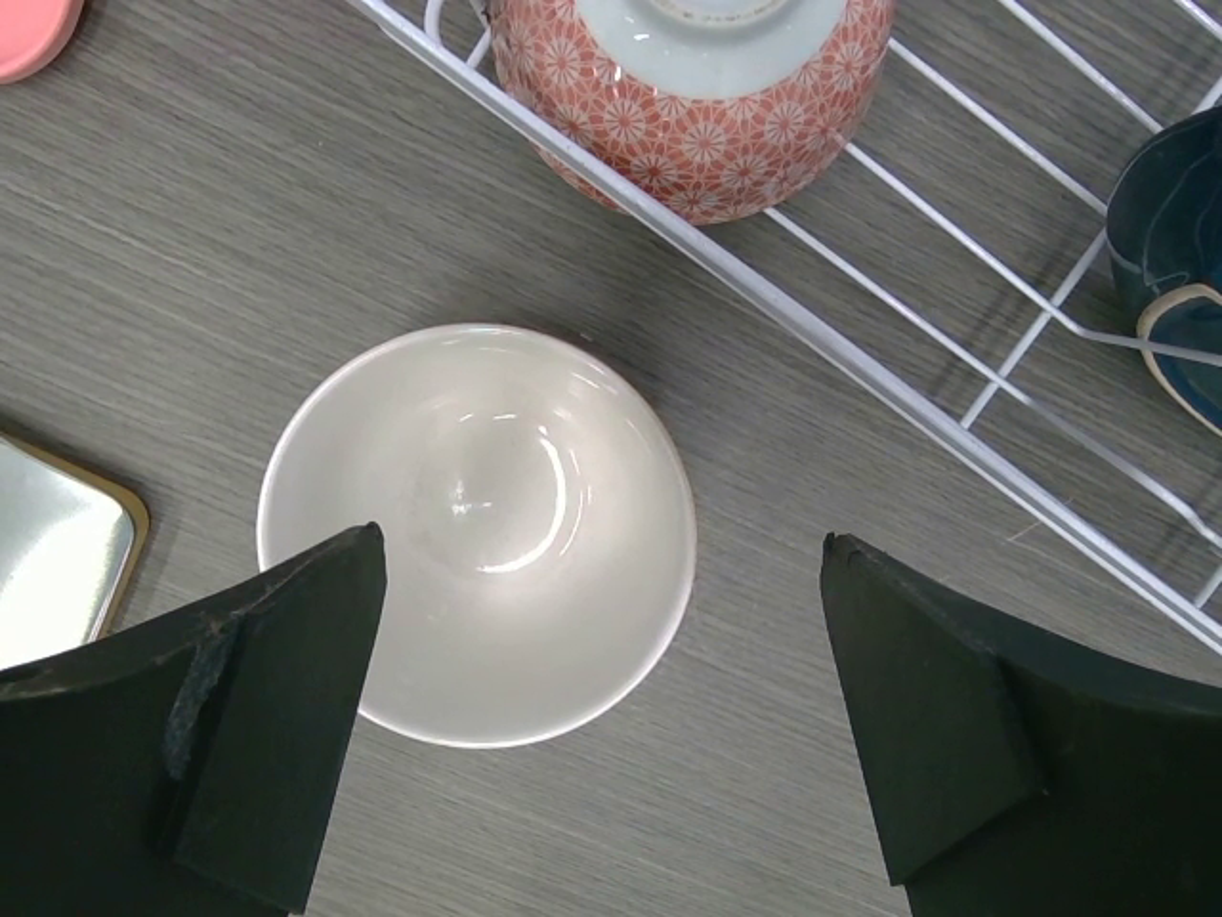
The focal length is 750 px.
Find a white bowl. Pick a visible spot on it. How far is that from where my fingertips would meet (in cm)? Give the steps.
Where the fingertips would meet: at (599, 548), depth ≈ 14.9 cm
White bowl: at (478, 526), depth ≈ 25.4 cm
Ahead = object depth - fingertip depth = 25.4 - 14.9 = 10.5 cm
Right of the fingertips ≈ -4.3 cm
Down from the fingertips ≈ 0.5 cm
Total distance = √(ahead² + right² + down²) = √(10.5² + (-4.3)² + 0.5²) = 11.4 cm
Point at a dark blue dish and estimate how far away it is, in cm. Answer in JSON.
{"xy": [1175, 268], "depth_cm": 17.9}
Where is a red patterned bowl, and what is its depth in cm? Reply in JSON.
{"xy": [697, 86], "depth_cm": 17.8}
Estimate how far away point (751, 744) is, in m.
0.282
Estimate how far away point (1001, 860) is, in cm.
8.1
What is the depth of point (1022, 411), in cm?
26.2
